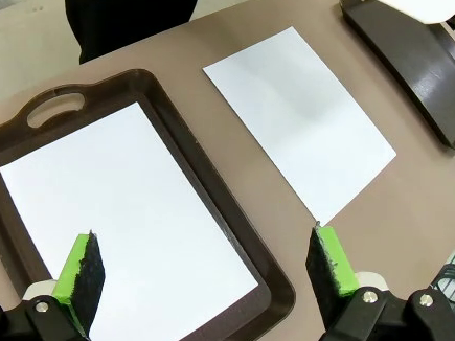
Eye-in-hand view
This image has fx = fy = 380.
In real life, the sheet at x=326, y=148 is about 0.29 m long.
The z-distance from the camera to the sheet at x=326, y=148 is 0.57 m.
